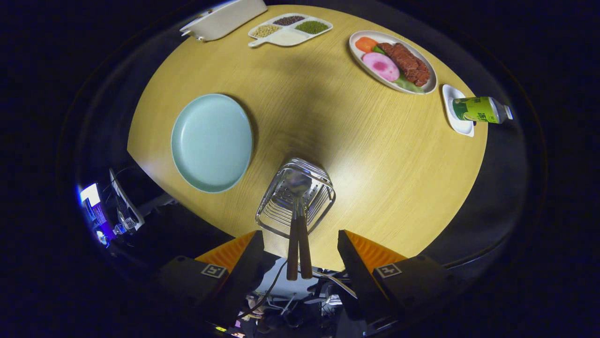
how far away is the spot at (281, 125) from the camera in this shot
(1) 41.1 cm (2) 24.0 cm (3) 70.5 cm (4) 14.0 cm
(2)
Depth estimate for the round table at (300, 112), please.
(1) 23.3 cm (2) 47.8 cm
(1)
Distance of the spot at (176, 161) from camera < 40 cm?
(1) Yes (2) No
(1)
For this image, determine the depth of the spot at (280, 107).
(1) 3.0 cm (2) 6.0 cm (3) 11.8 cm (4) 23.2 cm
(4)
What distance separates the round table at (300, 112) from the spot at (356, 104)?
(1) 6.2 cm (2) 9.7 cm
(2)
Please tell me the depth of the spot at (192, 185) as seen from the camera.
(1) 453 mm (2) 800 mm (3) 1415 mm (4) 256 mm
(4)
